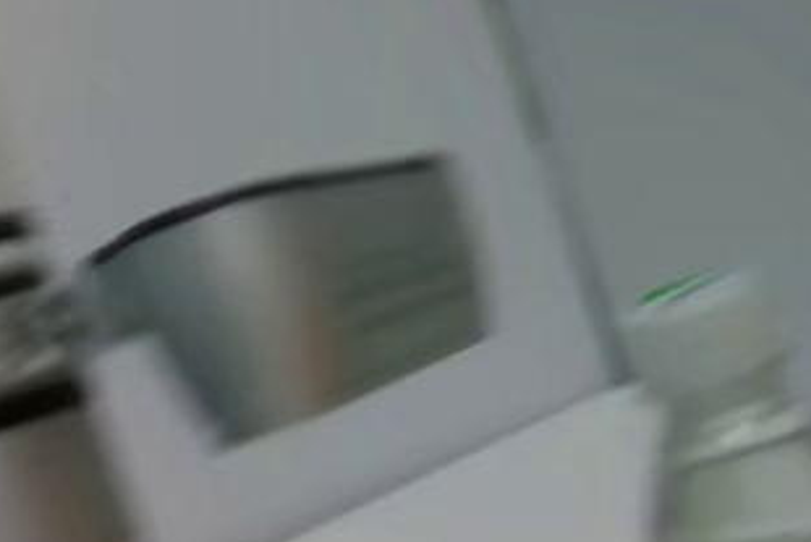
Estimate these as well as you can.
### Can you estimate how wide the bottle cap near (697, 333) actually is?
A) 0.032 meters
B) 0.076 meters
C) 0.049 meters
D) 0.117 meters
A)

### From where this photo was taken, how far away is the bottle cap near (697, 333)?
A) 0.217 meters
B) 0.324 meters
B)

